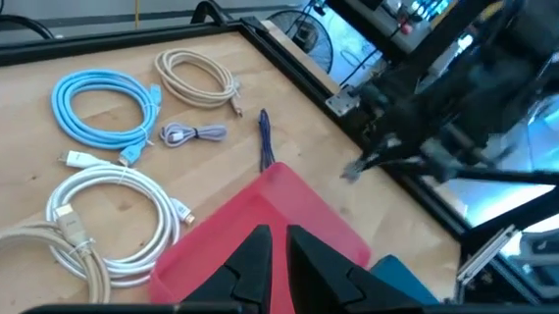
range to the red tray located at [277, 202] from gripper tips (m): 0.39
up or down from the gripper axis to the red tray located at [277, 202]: down
